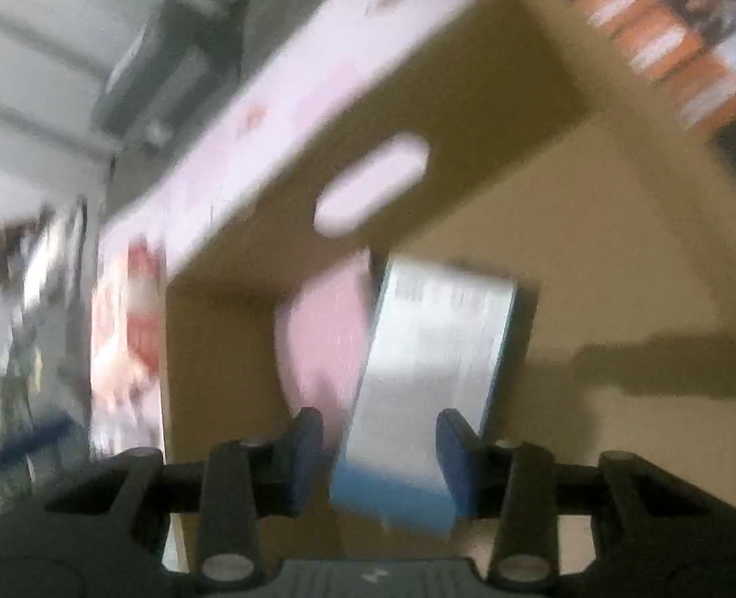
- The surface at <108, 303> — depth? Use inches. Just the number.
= 21.8
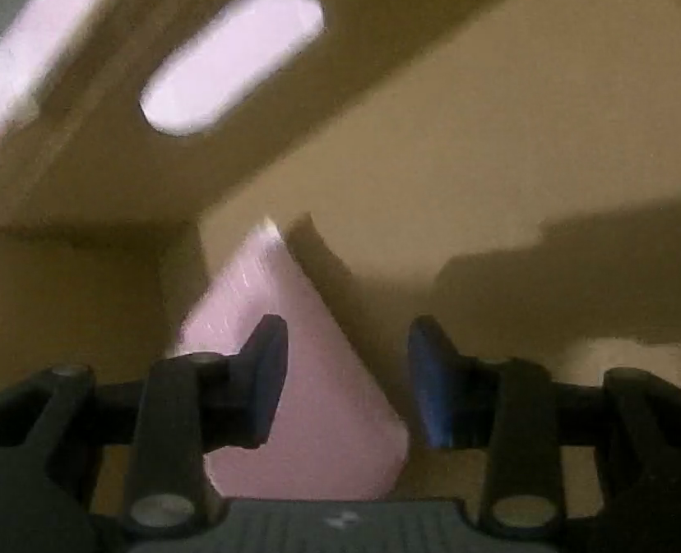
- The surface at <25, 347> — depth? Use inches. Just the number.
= 8.8
